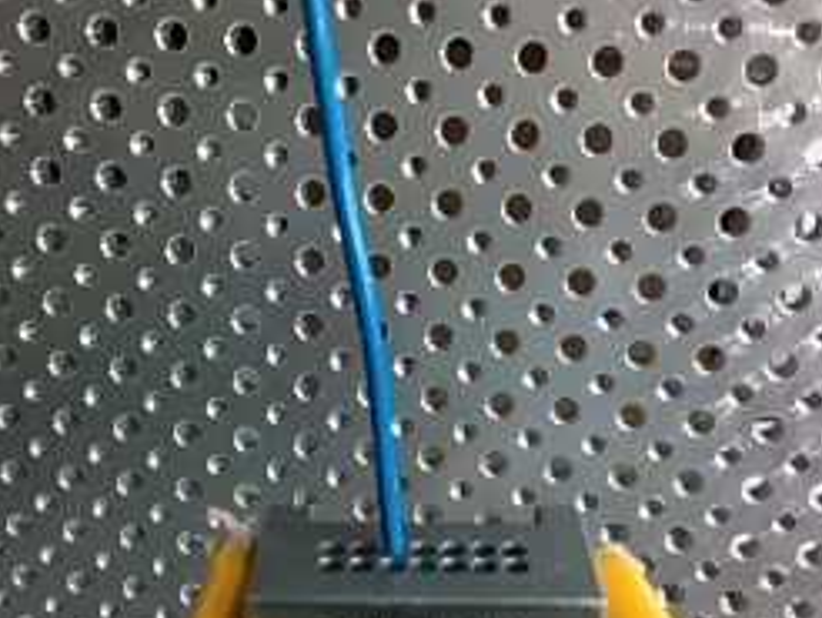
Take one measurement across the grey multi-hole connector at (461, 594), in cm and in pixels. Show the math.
Actual size ≈ 4.3 cm
Edge pixels: (248, 594), (599, 594)
Apparent size = 599 − 248 = 351 px
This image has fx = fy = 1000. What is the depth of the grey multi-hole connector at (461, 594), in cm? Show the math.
Depth = focal length × actual size / apparent size = 1000 × 4.3 / 351 = 12.3 cm
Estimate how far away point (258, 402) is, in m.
0.319
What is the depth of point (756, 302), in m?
0.289
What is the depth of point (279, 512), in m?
0.140
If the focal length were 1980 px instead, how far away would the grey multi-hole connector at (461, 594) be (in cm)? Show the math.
Depth = focal length × actual size / apparent size = 1980 × 4.3 / 351 = 24.3 cm
